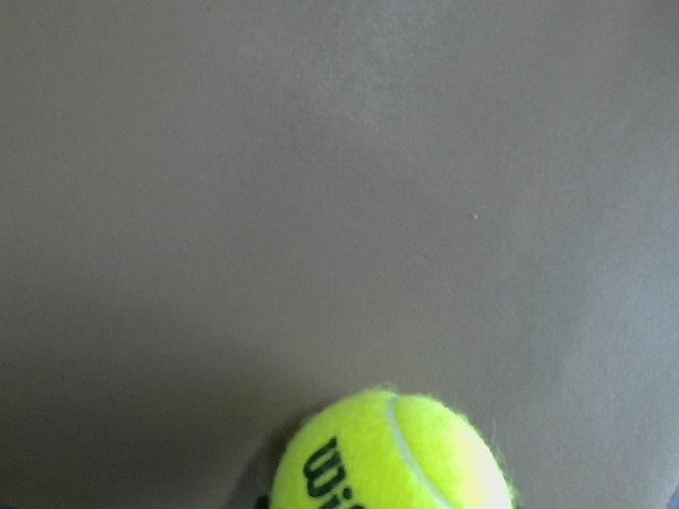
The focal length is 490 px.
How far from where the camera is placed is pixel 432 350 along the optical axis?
0.175 m

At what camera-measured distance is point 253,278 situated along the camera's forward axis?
0.162 metres

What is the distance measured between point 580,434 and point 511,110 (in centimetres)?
12.5

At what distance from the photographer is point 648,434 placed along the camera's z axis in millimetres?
193

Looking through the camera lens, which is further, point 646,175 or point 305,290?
point 646,175

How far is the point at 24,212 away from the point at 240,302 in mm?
70

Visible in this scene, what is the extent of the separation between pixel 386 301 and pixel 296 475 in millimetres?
65

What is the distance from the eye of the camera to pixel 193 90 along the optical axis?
0.511 ft

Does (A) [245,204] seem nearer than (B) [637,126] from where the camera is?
Yes

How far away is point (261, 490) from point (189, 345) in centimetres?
5.6

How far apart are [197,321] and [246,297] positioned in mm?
17

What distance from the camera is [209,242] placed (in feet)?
0.522

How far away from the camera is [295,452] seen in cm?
13.7

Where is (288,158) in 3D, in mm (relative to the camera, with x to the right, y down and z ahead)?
(-17, -31, 162)

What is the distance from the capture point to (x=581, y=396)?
0.186m

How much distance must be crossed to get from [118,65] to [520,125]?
13.6cm

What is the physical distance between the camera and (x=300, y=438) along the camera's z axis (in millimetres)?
139

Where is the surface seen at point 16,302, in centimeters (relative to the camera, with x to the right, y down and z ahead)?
(-9.9, 1.5, 14.9)

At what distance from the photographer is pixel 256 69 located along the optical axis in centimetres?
15.9

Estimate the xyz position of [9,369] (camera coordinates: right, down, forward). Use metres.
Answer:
(-0.102, 0.036, 0.150)

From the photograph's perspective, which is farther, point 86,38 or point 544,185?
point 544,185
